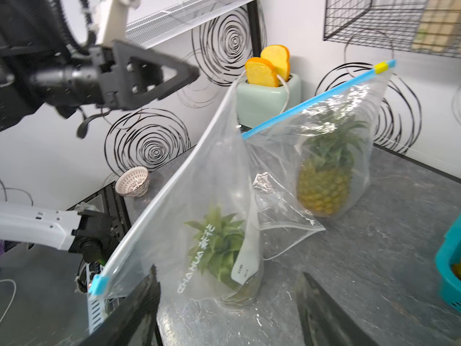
- What about the pineapple @ (324, 177), within 56 cm of the jaw tips? (yes/no)
- yes
- fingertips to the bag @ (309, 149) under 65 cm? (yes/no)
- yes
